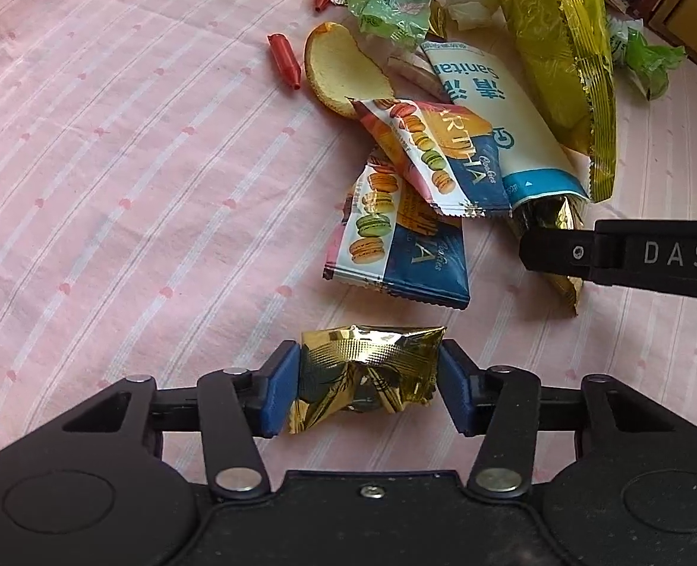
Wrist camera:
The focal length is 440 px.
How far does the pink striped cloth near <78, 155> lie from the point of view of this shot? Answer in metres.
0.189

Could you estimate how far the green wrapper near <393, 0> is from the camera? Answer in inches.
8.1

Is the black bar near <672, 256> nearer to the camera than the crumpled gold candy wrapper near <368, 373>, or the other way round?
black bar

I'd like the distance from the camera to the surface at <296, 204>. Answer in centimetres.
19.6

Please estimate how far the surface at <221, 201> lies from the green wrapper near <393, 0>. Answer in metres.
0.143

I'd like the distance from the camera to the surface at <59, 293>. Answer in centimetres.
16.8

